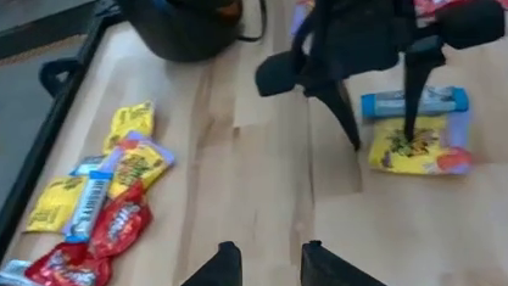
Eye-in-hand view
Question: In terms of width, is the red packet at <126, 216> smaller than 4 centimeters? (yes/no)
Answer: No

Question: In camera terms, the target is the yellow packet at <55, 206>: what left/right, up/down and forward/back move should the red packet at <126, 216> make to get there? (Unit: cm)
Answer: 10.1 centimeters to the left; 0.8 centimeters up; 6.1 centimeters forward

